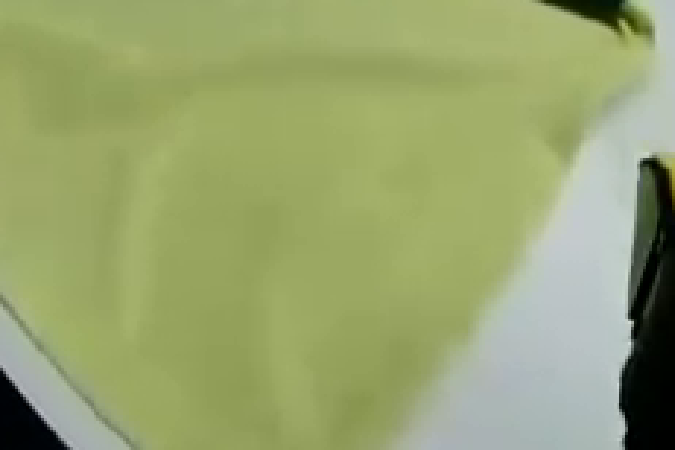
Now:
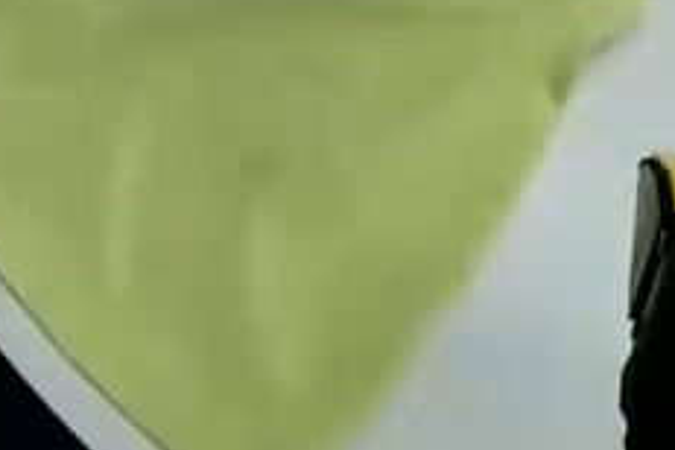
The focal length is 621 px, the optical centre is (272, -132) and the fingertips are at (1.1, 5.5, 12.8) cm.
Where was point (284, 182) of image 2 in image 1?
[296, 231]
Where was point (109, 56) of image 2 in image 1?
[123, 104]
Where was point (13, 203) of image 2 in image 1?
[28, 244]
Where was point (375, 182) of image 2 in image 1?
[385, 234]
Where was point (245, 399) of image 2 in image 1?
[259, 443]
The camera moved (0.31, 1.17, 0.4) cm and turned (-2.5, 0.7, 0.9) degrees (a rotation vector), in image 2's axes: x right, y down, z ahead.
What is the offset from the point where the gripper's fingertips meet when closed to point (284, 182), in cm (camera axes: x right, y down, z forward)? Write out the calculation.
In image 1: (296, 231)
Lens distortion: too large to triangulate
Depth ≈ 18.2 cm
Right of the camera ≈ 0.4 cm
Down from the camera ≈ 10.1 cm
From the fingertips = (right, down, depth) − fingertips = (0.4, 10.1, 18.2) − (1.1, 5.5, 12.8) = (-0.7, 4.6, 5.4) cm
Between the fingers? no
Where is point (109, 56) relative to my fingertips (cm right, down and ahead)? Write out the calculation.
In image 1: (123, 104)
Lens distortion: too large to triangulate
Depth ≈ 23.1 cm
Right of the camera ≈ -6.4 cm
Down from the camera ≈ 7.4 cm
From the fingertips = (right, down, depth) − fingertips = (-6.4, 7.4, 23.1) − (1.1, 5.5, 12.8) = (-7.5, 1.9, 10.3) cm
Between the fingers? no
